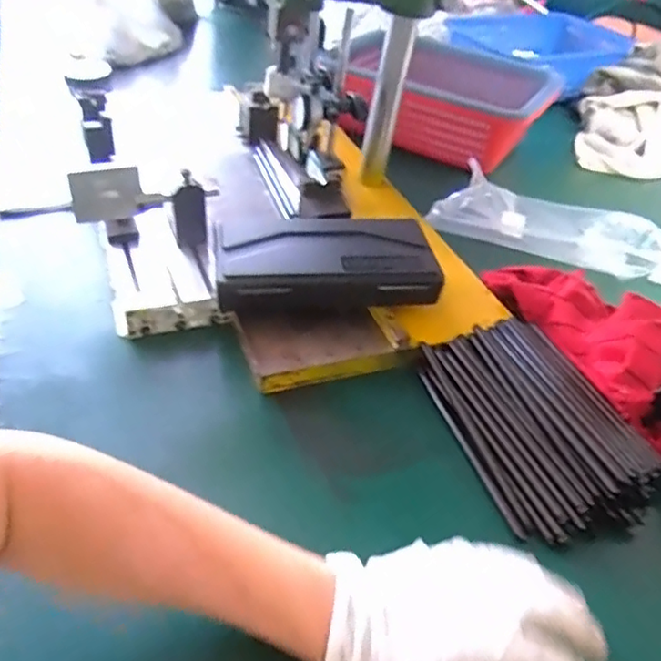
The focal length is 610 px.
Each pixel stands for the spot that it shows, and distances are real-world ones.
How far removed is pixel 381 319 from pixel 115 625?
30.7cm

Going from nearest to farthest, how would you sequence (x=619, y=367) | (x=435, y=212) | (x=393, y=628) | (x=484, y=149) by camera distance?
(x=393, y=628) < (x=619, y=367) < (x=435, y=212) < (x=484, y=149)

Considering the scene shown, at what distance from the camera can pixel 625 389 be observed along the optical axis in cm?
46.7

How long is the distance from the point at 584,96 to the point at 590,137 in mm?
125

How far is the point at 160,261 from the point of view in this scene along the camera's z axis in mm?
573

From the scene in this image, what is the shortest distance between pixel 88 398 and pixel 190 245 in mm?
180

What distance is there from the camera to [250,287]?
50.4cm

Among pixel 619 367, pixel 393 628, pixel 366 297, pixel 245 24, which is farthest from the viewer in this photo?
pixel 245 24

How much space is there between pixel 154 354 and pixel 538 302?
1.151 ft

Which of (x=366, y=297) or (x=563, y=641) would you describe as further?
(x=366, y=297)

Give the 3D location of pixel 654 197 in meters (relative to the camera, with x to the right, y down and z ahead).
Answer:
(0.443, -0.183, 0.841)

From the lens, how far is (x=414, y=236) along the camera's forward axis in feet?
1.874

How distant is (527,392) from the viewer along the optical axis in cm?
48.6

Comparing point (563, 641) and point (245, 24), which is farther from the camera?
point (245, 24)

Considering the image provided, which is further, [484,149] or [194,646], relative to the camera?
[484,149]

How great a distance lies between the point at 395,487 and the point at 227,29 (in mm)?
1129

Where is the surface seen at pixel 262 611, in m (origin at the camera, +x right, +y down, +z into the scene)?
(-0.035, 0.146, 0.319)

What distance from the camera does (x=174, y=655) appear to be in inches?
13.41

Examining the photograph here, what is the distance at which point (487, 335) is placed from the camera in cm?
52.6

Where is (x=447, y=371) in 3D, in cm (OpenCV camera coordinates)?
(9.7, 3.4, 51.2)

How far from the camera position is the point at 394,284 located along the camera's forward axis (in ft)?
1.721

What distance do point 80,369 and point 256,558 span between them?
249 millimetres

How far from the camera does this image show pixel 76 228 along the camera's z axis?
2.026 ft
